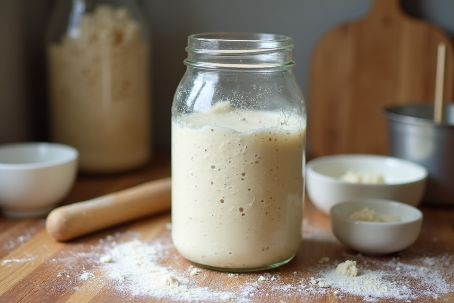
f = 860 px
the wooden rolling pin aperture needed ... 26mm
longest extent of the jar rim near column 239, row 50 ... 75mm
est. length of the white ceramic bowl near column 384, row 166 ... 106mm
